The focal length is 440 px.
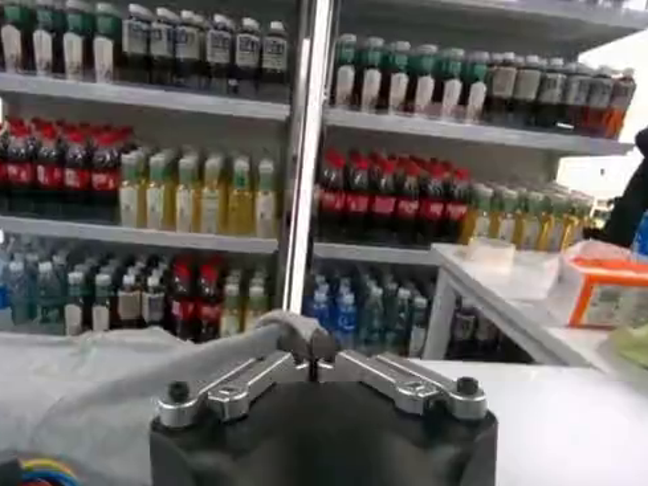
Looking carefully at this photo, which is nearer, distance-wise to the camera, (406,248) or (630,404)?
(630,404)

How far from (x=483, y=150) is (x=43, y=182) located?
1.396m

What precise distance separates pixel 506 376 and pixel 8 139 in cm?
124.9

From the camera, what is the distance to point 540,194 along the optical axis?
132.0cm

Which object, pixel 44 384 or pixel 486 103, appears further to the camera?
pixel 486 103

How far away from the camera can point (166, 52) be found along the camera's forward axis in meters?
1.107

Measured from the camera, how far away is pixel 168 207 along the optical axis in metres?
1.167

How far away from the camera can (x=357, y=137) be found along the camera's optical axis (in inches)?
57.04

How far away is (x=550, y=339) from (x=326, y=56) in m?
0.744

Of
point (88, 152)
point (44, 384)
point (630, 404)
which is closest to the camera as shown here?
point (44, 384)

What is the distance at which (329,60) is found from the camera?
1.021m

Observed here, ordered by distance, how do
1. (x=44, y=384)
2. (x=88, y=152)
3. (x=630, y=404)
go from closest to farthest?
1. (x=44, y=384)
2. (x=630, y=404)
3. (x=88, y=152)

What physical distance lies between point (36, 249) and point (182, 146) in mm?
558

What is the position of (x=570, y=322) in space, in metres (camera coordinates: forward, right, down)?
(0.673, 0.368, 0.119)

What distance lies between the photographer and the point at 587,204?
1.334m

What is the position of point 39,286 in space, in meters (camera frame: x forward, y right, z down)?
(1.143, -0.778, 0.119)

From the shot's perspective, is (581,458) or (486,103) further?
(486,103)

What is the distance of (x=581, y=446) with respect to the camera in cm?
38.8

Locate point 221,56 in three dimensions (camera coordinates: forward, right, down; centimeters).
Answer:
(113.0, -26.6, -48.4)

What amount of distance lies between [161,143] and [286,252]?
65.2 cm

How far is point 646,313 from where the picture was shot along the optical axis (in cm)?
66.9

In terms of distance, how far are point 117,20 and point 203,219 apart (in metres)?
0.545

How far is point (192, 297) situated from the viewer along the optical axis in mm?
1219
